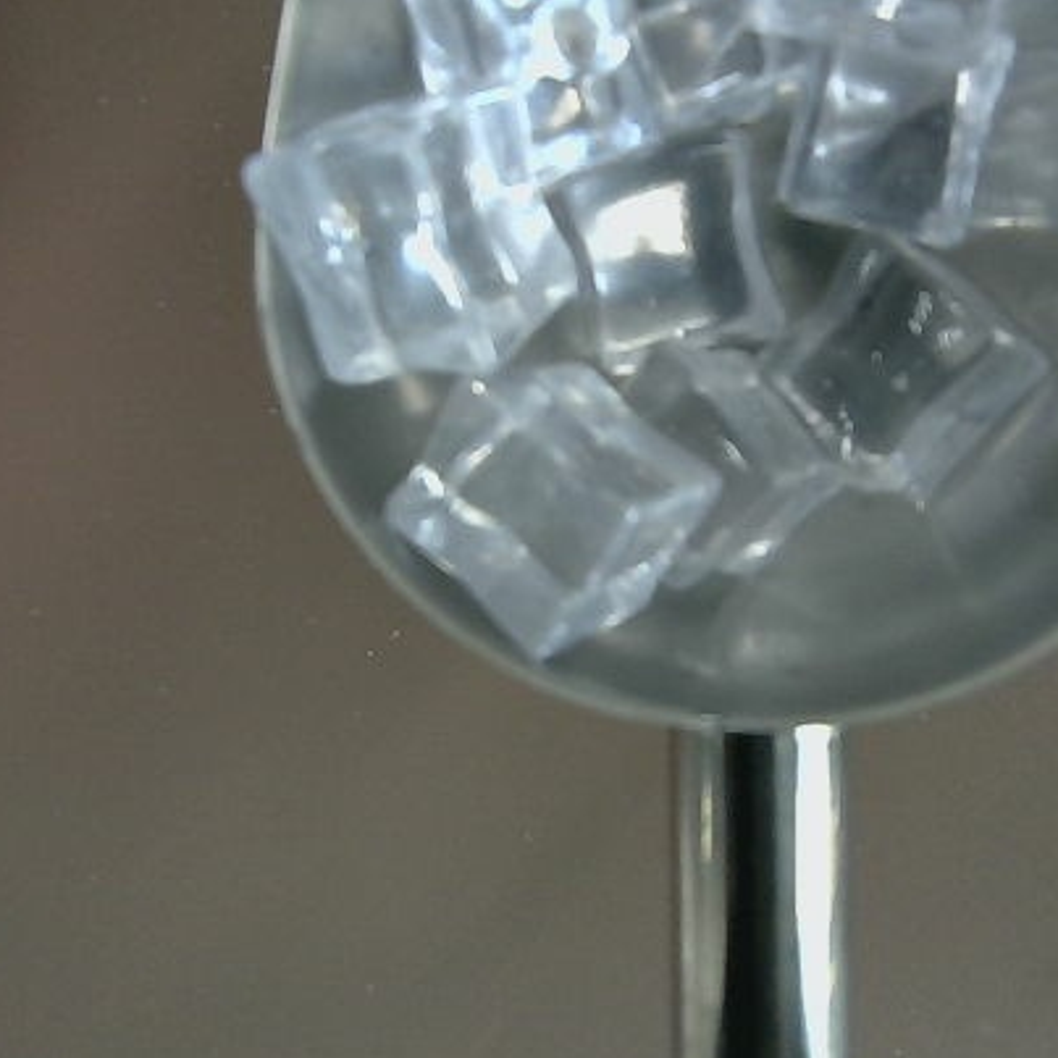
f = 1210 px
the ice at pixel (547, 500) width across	3.4 centimeters.
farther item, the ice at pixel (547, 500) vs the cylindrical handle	The ice.
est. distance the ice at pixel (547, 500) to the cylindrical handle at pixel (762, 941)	5.6 centimeters.
